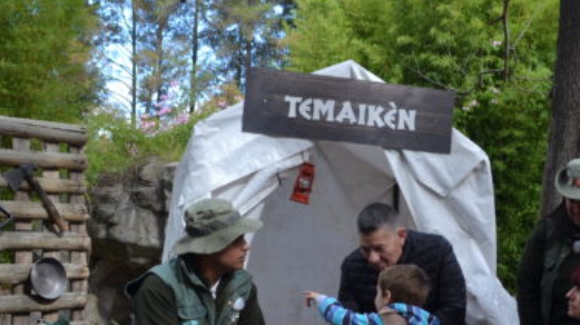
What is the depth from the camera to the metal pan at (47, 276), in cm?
480.9
